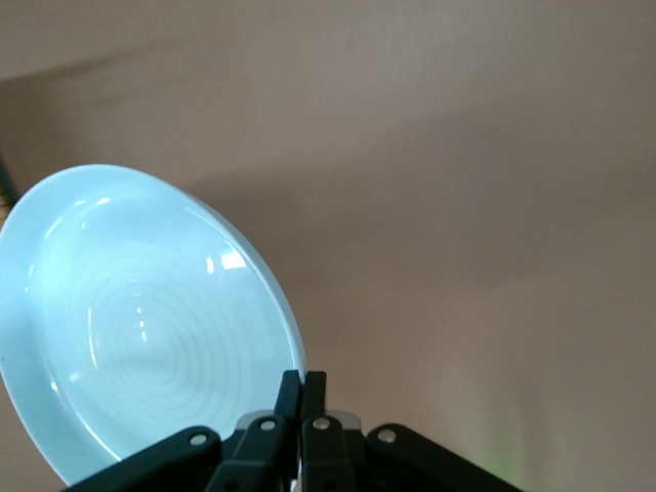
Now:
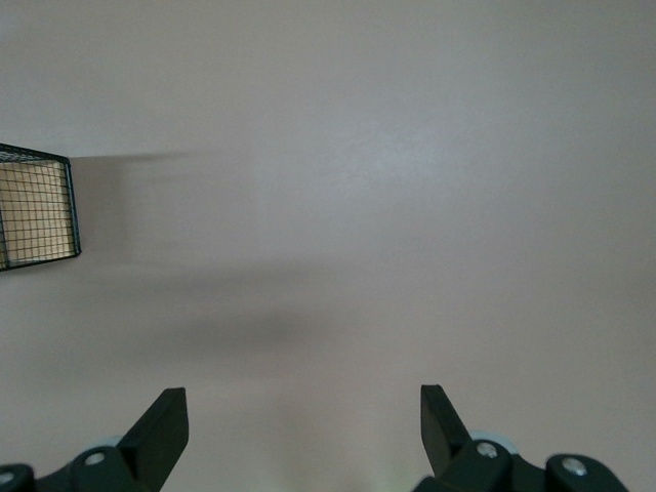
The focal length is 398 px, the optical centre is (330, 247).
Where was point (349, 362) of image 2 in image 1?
[425, 310]
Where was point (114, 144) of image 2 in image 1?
[23, 53]
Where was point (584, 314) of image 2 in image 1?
out of view
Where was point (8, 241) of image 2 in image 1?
out of view
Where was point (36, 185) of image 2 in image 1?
out of view
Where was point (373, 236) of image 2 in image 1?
[442, 129]
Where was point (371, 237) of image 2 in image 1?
[439, 131]
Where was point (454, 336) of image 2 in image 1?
[570, 255]
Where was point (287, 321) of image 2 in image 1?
[333, 271]
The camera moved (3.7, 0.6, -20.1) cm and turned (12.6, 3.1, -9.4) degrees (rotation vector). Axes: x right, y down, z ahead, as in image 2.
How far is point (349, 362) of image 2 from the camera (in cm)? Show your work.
Match in image 1: (425, 310)
Lens distortion: small
With the camera's turn undone = (425, 310) rotated by (-12.6, -3.1, 9.4) degrees = (388, 417)
Disparity in y = 417 - 362 = 55 px
Pixels from centre = 417 - 247 = 170 px
Depth = (focal length * move down - pixels from centre * move ahead) / disparity = (398 * 0.6 - 170 * (-20.1)) / 55 = (238.8 - (-3417)) / 55 = 3655.8 / 55 = 66.5 cm
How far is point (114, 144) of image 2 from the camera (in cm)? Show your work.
Match in image 1: (23, 53)
Lens distortion: small
With the camera's turn undone = (23, 53) rotated by (-12.6, -3.1, 9.4) degrees = (45, 101)
Disparity in x = 45 - 114 = -69 px
Pixels from centre = 45 - 330 = -285 px
Depth = (focal length * move right - pixels from centre * move ahead) / disparity = (398 * 3.7 - (-285) * (-20.1)) / (-69) = (1472.6 - 5728.5) / (-69) = -4255.9 / (-69) = 61.7 cm
